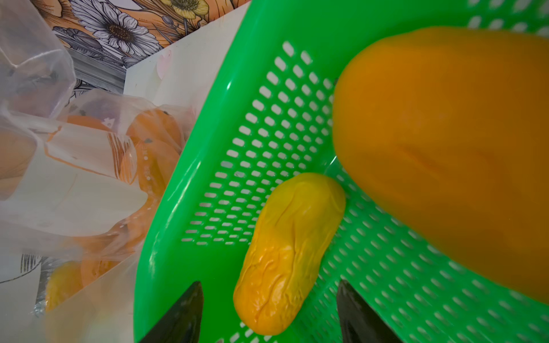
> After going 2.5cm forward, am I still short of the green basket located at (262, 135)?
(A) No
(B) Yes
(B)
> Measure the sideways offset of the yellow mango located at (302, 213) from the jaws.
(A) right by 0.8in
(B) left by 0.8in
(A)
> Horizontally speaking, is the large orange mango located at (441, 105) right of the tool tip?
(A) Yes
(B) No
(A)
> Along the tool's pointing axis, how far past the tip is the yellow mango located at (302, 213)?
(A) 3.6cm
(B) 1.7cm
(A)
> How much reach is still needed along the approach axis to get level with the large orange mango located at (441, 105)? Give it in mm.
8mm
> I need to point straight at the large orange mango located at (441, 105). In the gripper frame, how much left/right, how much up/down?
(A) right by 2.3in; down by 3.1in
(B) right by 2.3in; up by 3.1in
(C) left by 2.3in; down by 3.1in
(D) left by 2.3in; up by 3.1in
(B)
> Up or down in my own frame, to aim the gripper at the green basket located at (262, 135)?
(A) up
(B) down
(A)
